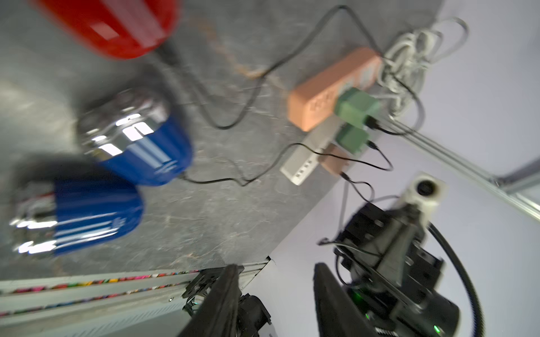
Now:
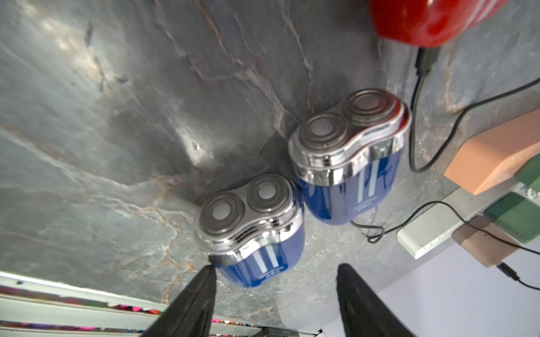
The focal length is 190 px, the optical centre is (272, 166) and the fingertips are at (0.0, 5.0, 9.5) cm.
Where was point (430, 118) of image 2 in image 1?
[237, 85]
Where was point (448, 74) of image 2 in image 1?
[224, 53]
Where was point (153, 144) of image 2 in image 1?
out of view
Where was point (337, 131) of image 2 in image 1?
[102, 120]
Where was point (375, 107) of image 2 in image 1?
[133, 98]
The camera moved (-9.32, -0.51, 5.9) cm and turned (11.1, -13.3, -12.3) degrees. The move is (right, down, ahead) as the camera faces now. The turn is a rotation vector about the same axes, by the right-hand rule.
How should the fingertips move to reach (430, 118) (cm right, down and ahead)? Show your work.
Same point in image 1: (237, 85)
Lens distortion: small
Without the rotation = (237, 85) rotated by (-11.1, 13.3, 12.3) degrees = (295, 125)
Shift in x = 295 - 430 = -135 px
Pixels from centre = 295 - 272 = 23 px
Depth = (focal length * move right - pixels from centre * move ahead) / shift = (190 * (-9.32) - 23 * 5.9) / (-135) = (-1770.8 - 135.7) / (-135) = -1906.5 / (-135) = 14.1 cm
Right of the camera ~ 11.8 cm
Down from the camera ~ -3.3 cm
From the fingertips = (right, down, depth) - fingertips = (11.8, -3.3, 14.1) - (0.0, 5.0, 9.5) = (11.8, -8.3, 4.6) cm
Would the fingertips close on that exact spot? no
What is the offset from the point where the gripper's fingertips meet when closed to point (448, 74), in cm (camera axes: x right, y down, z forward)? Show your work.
Same point in image 1: (224, 53)
Lens distortion: small
Without the rotation = (224, 53) rotated by (-11.1, 13.3, 12.3) degrees = (290, 97)
Shift in x = 290 - 448 = -158 px
Pixels from centre = 290 - 272 = 18 px
Depth = (focal length * move right - pixels from centre * move ahead) / shift = (190 * (-9.32) - 18 * 5.9) / (-158) = (-1770.8 - 106.2) / (-158) = -1877 / (-158) = 11.9 cm
Right of the camera ~ 11.1 cm
Down from the camera ~ -5.4 cm
From the fingertips = (right, down, depth) - fingertips = (11.1, -5.4, 11.9) - (0.0, 5.0, 9.5) = (11.1, -10.4, 2.4) cm
Would the fingertips close on that exact spot? no
